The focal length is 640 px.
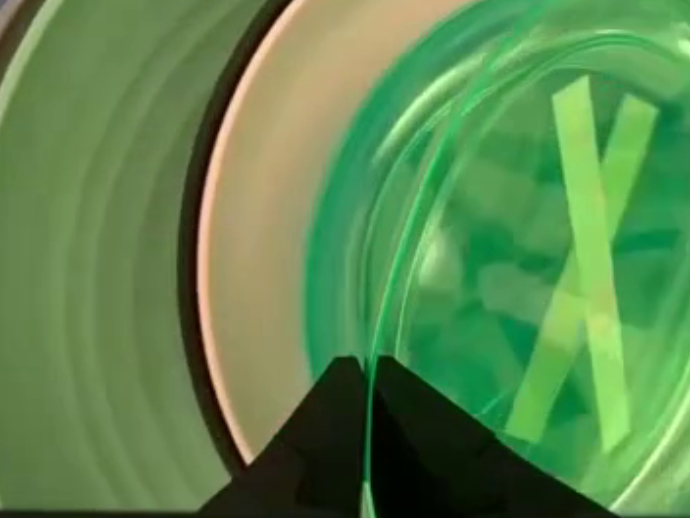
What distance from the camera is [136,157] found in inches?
6.06

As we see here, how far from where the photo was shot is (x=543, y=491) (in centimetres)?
6.4

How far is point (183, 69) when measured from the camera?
0.504ft

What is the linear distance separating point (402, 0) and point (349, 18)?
0.014 meters

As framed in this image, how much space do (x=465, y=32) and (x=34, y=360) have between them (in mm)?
135

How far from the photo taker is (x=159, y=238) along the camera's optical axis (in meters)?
0.157

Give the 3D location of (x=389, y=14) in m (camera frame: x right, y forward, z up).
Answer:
(0.011, 0.161, 0.061)

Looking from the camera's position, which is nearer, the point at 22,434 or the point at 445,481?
the point at 445,481

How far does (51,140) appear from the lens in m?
0.147

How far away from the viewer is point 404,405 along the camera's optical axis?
0.086 meters

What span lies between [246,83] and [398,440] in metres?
0.105

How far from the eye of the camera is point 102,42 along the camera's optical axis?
5.82 inches

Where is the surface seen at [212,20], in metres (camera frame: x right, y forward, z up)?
(-0.032, 0.153, 0.058)

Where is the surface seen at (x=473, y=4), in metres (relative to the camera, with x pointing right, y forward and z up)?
(0.032, 0.164, 0.064)

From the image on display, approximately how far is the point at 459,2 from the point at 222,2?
5.9cm

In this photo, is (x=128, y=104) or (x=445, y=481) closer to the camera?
(x=445, y=481)

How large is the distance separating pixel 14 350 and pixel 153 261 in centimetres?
3.9

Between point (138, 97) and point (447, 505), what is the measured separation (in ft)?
0.412

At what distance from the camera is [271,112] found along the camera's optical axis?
0.513 ft

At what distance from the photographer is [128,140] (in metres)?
0.153
